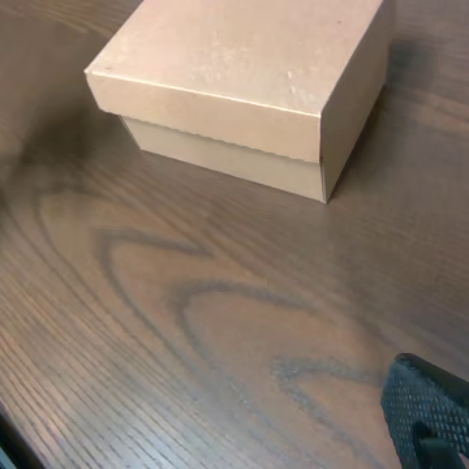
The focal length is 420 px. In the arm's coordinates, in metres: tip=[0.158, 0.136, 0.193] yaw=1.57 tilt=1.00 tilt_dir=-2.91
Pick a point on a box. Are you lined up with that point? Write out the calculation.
Box: pixel (240, 80)
Where the gripper would land if lowered vertically: (289, 448)
Offset right in the picture ≈ 0.006 m, ignoring height (the point only appears left of the landing spot because of the viewpoint)
Offset up in the picture ≈ 0.210 m
Picture right, in the arm's axes = (cos(yaw), sin(yaw)) = (cos(1.57), sin(1.57)) = (0.001, 1.000)
Picture up, in the arm's axes = (-sin(yaw), cos(yaw)) = (-1.000, 0.001)
Move = offset right × picture right + offset up × picture up = 0.006 × (0.001, 1.000) + 0.210 × (-1.000, 0.001) = (-0.210, 0.006) m
New position = tip + move = (0.158, 0.136) + (-0.210, 0.006) = (-0.052, 0.142) m
Distance to move = √((-0.210)² + 0.006²) = 0.210 m
Lined up (within 0.02 m)? 0.210 ≥ 0.02, so no
